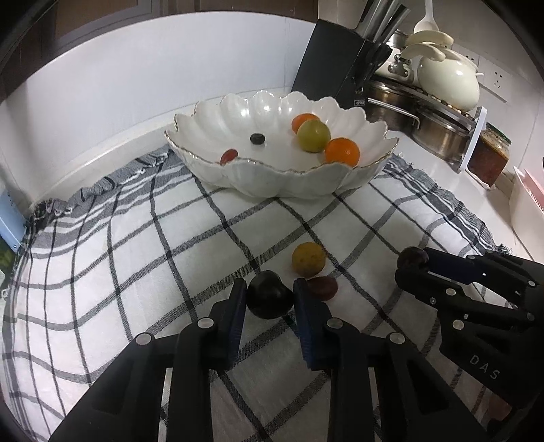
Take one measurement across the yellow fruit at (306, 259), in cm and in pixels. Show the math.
True size ≈ 2.5 cm
Opposite edges: (292, 261), (325, 258)
Size in pixels = √((325 − 292)² + (261 − 258)²) = 33 px
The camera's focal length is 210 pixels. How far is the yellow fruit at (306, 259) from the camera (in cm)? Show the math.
Depth = focal length × true size ÷ size in pixels = 210 × 2.5 ÷ 33 = 15.9 cm
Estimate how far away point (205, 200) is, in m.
0.221
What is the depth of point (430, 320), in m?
0.126
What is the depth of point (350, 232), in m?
0.191
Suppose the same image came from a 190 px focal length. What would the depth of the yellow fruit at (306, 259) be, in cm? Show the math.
Depth = focal length × true size ÷ size in pixels = 190 × 2.5 ÷ 33 = 14.4 cm
